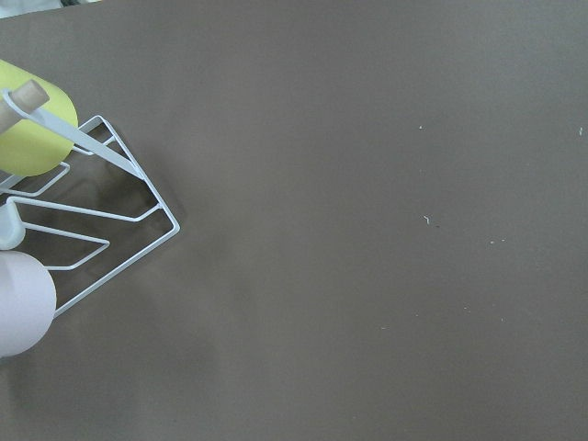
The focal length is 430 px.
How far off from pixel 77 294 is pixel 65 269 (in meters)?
0.027

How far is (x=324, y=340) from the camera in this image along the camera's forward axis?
0.375m

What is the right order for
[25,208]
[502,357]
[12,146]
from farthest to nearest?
1. [25,208]
2. [502,357]
3. [12,146]

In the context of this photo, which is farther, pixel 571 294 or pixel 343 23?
pixel 343 23

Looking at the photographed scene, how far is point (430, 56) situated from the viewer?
40.2 cm

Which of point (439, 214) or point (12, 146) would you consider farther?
point (439, 214)

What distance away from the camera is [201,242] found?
0.388m

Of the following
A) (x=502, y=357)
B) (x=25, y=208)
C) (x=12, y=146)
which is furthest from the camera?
(x=25, y=208)

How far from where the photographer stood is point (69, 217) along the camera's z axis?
39.3 cm

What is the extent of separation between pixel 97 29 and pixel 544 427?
1.788ft

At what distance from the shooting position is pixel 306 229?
38.7 cm

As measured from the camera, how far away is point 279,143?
0.396 metres

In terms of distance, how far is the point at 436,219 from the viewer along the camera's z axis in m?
0.385

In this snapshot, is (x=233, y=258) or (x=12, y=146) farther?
(x=233, y=258)

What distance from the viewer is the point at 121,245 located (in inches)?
15.29

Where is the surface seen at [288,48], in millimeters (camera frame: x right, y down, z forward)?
(-5, -166, 407)

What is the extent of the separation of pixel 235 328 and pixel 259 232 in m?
0.087

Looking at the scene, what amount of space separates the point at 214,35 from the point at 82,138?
18.7 cm

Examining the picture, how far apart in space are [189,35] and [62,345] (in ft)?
1.018

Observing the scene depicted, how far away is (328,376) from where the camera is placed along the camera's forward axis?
0.372 meters

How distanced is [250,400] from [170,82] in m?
0.300

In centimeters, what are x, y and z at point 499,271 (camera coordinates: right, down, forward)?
(18.1, 4.3, 37.8)

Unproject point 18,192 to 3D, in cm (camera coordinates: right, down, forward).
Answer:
(-24.4, -2.7, 37.8)
